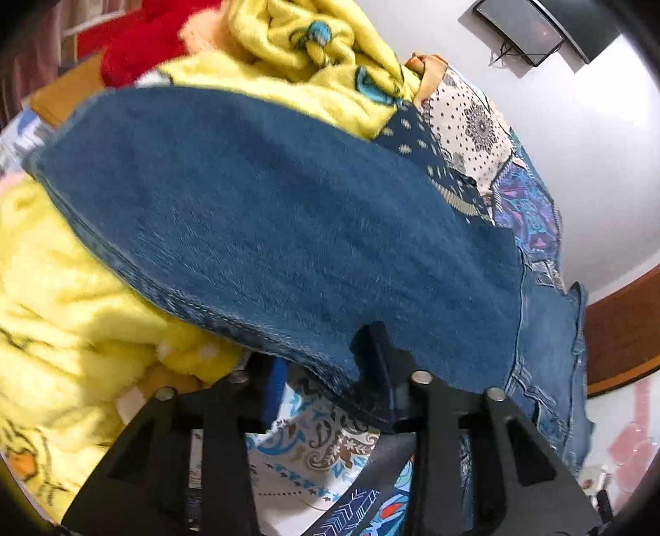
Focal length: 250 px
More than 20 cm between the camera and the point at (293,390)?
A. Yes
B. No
B. No
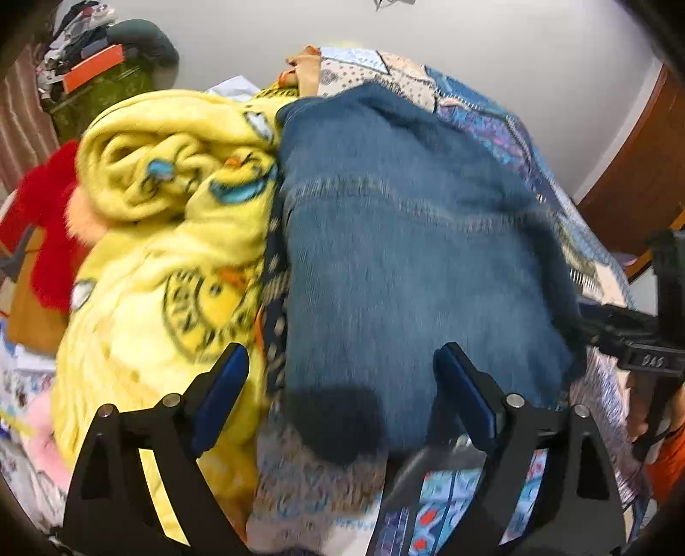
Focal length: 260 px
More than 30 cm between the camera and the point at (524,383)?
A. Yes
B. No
B. No
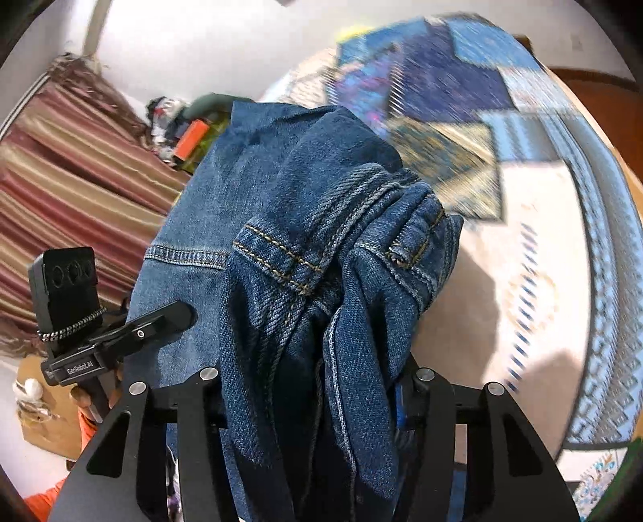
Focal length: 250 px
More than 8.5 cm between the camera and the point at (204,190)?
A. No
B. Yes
B. Yes
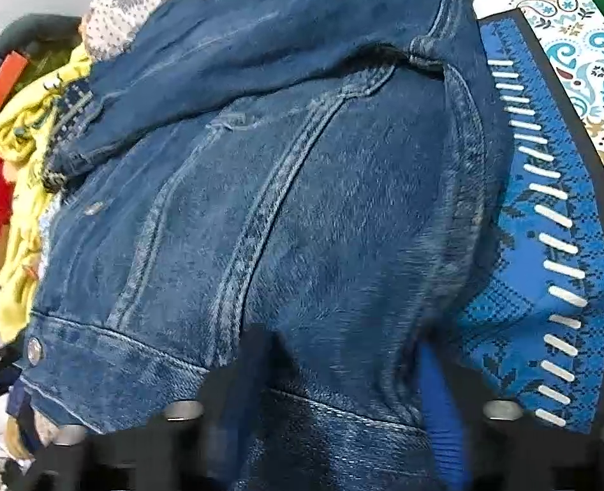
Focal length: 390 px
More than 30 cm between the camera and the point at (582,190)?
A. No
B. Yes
A. No
